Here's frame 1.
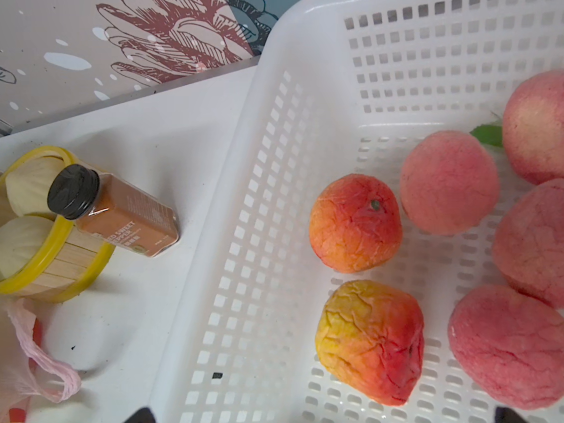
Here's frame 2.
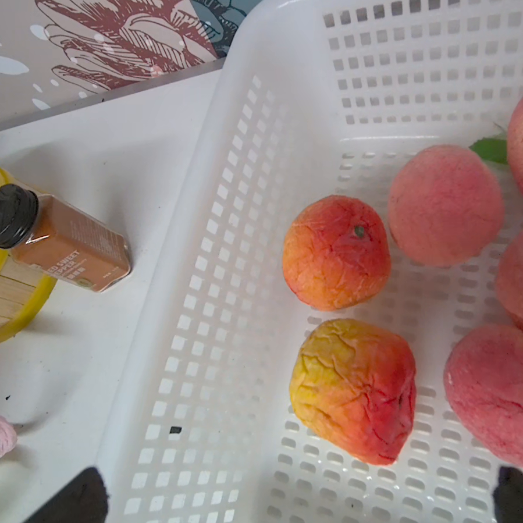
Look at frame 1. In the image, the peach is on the right.
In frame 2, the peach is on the right.
